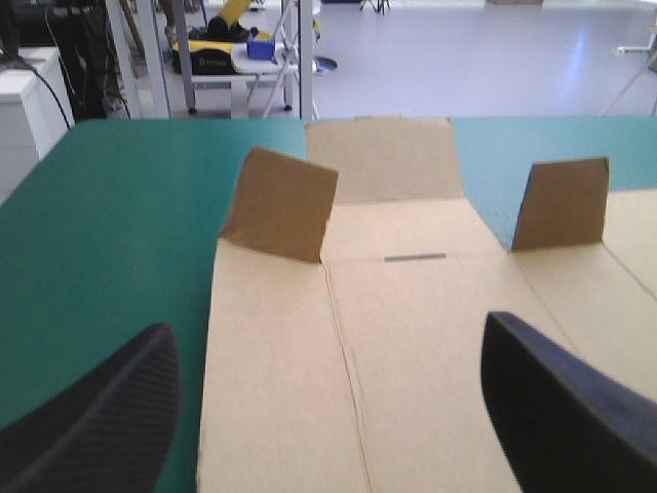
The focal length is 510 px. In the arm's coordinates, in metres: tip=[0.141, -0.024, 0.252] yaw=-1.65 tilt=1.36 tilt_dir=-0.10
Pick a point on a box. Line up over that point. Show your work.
Box: pixel (411, 309)
Going straight down, the gripper lands: below the image
Gap right in the image ≈ 0.084 m
Gap up in the image ≈ 0.229 m
Image right, in the arm's axes = (cos(yaw), sin(yaw)) = (cos(-1.65), sin(-1.65)) = (-0.079, -0.997)
Image up, in the arm's axes = (-sin(yaw), cos(yaw)) = (0.997, -0.079)
Move = gap right * image right + gap up * image up = 0.084 * (-0.079, -0.997) + 0.229 * (0.997, -0.079) = (0.222, -0.102) m
Target = tip + move = (0.141, -0.024) + (0.222, -0.102) = (0.363, -0.126) m
Distance to move = sqrt(0.222^2 + (-0.102)^2) = 0.244 m
Lined up before the move (within 0.02 m)? 0.244 >= 0.02, so no
